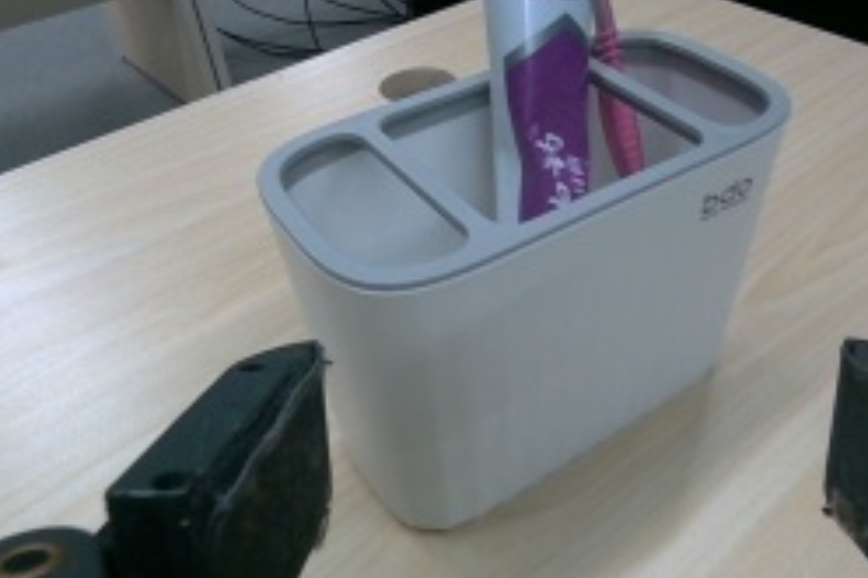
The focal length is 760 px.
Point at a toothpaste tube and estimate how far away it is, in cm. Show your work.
Position in the image: (551, 85)
Opposite edges: (491, 66), (586, 66)
Span in the image = 586 − 491 = 95 px
Actual span ≈ 2.9 cm
Distance = focal length × actual span ÷ span in the image = 760 × 2.9 ÷ 95 = 23.2 cm
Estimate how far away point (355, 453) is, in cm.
25.5
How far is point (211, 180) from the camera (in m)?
0.406
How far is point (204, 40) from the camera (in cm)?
162.6
